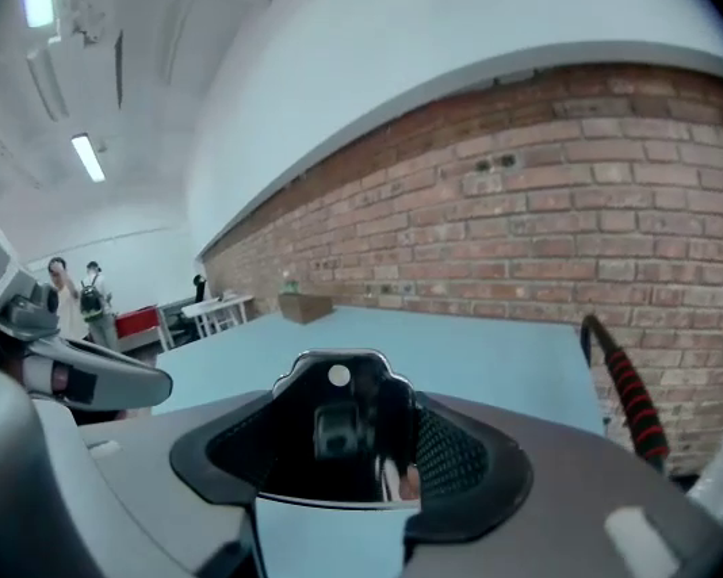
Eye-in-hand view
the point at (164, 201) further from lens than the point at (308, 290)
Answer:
Yes
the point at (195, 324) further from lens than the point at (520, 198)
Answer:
Yes
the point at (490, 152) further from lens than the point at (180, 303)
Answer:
No
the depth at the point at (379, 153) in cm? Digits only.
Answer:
65.5
